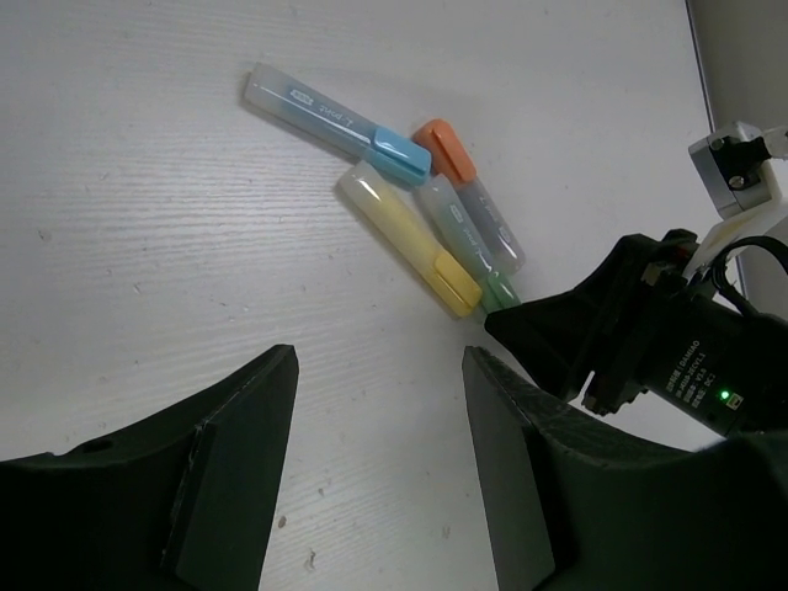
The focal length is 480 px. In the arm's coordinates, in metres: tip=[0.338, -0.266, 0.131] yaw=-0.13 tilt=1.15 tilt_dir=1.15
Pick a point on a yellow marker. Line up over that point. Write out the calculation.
Yellow marker: pixel (373, 196)
Spot straight below the gripper: (262, 367)
Offset right in the picture ≈ 0.058 m
Offset up in the picture ≈ 0.100 m
Picture right, in the arm's axes = (cos(yaw), sin(yaw)) = (cos(-0.13), sin(-0.13)) = (0.992, -0.130)
Picture up, in the arm's axes = (-sin(yaw), cos(yaw)) = (0.130, 0.992)
Move = offset right · picture right + offset up · picture up = 0.058 · (0.992, -0.130) + 0.100 · (0.130, 0.992) = (0.071, 0.092) m
Target = tip + move = (0.338, -0.266) + (0.071, 0.092) = (0.409, -0.174) m
Length of the move = √(0.071² + 0.092²) = 0.116 m
Lined up to begin with (within 0.02 m)? 0.116 ≥ 0.02, so no
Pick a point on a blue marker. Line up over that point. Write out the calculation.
Blue marker: pixel (277, 92)
Spot straight below the gripper: (262, 367)
Offset right in the picture ≈ -0.003 m
Offset up in the picture ≈ 0.146 m
Picture right, in the arm's axes = (cos(yaw), sin(yaw)) = (cos(-0.13), sin(-0.13)) = (0.992, -0.130)
Picture up, in the arm's axes = (-sin(yaw), cos(yaw)) = (0.130, 0.992)
Move = offset right · picture right + offset up · picture up = -0.003 · (0.992, -0.130) + 0.146 · (0.130, 0.992) = (0.016, 0.145) m
Target = tip + move = (0.338, -0.266) + (0.016, 0.145) = (0.354, -0.121) m
Length of the move = √(0.016² + 0.145²) = 0.146 m
Lined up to begin with (within 0.02 m)? 0.146 ≥ 0.02, so no
